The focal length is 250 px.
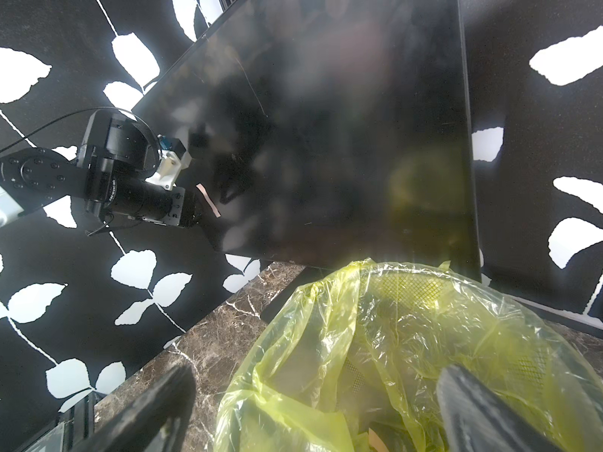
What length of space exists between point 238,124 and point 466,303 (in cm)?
34.5

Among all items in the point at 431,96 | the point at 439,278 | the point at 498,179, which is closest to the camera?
the point at 431,96

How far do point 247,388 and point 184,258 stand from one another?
0.59m

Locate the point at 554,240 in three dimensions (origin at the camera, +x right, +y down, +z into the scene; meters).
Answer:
(0.409, 0.022, 0.390)

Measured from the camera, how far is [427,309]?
9.73 inches

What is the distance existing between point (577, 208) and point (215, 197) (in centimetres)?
61.9

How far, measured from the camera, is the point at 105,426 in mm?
67

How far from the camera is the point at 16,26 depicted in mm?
481

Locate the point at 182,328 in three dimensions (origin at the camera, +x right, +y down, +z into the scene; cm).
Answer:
(-34.1, 27.5, 73.8)

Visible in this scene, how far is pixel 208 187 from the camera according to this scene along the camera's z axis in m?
0.54

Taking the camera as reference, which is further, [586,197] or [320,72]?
[586,197]

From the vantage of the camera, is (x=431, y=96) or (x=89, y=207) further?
(x=89, y=207)

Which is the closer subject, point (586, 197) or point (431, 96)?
point (431, 96)

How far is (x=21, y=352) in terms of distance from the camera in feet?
1.80

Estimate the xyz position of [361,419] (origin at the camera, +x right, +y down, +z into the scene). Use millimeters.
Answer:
(79, 236, 322)

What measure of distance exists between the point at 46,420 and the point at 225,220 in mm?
585

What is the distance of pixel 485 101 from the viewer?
37.5 centimetres

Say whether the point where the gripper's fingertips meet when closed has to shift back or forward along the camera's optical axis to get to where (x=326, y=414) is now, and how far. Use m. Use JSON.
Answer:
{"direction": "forward", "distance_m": 0.094}

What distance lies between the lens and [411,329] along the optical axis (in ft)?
0.86

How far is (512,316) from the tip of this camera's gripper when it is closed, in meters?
0.18

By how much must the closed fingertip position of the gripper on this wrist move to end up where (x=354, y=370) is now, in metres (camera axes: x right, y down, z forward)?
(0.057, 0.102, 0.192)

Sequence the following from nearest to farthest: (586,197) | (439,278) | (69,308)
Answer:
1. (439,278)
2. (586,197)
3. (69,308)

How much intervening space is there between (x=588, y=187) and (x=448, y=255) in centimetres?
24.9

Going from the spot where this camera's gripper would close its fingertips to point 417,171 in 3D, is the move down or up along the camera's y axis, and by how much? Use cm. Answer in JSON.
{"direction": "up", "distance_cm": 10.3}

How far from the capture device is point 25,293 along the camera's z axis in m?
0.54

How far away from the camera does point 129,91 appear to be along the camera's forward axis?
0.59 m

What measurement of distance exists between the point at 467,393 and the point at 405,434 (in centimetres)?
32.0
